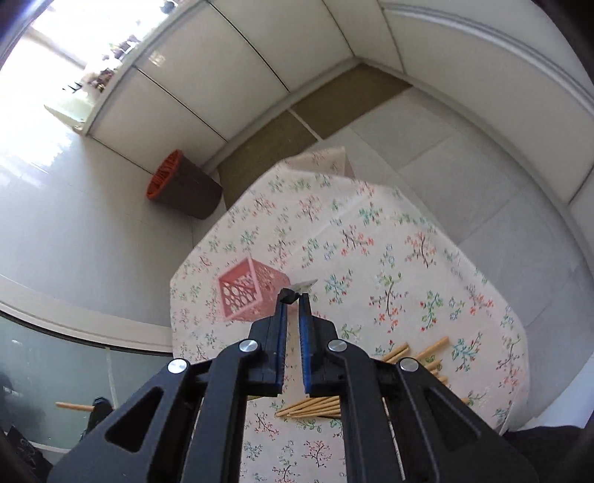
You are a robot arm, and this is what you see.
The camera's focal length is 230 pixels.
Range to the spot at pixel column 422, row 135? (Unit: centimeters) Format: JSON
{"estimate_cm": 62.2}
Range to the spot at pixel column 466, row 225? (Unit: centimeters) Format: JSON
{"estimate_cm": 47.5}
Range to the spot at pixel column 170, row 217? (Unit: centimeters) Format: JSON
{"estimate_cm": 100.6}
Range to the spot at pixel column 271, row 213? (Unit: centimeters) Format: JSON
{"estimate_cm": 46.3}
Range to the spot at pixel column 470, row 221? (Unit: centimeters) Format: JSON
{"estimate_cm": 47.1}
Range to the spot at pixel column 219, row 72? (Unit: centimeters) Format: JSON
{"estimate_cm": 74.6}
